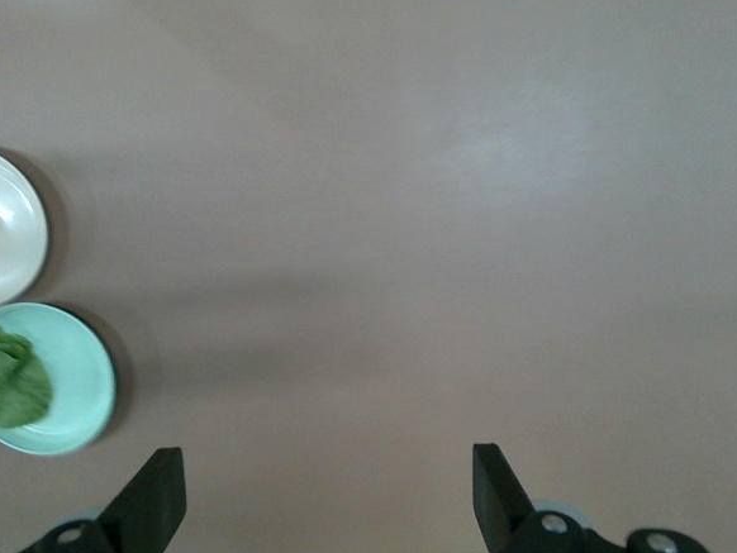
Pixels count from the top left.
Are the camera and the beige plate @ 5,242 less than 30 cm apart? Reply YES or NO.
NO.
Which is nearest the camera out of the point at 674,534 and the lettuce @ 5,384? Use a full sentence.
Of the lettuce @ 5,384 and the point at 674,534, the one nearer the lens is the point at 674,534.
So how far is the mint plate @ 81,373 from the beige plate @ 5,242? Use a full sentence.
The segment joining the mint plate @ 81,373 and the beige plate @ 5,242 has a length of 18.7 cm.
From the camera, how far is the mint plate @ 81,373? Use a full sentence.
The camera's distance to the mint plate @ 81,373 comes out to 61.5 cm.
